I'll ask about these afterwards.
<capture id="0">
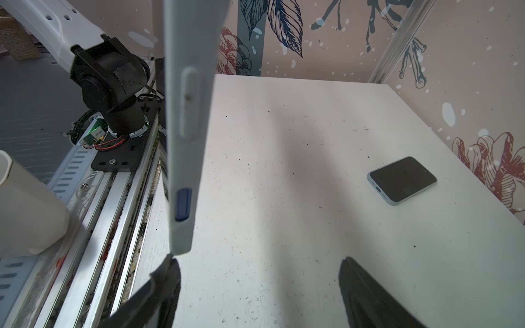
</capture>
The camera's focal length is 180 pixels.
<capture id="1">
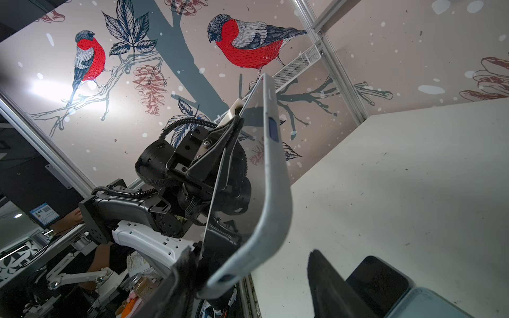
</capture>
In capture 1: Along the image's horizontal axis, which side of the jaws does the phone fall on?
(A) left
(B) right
B
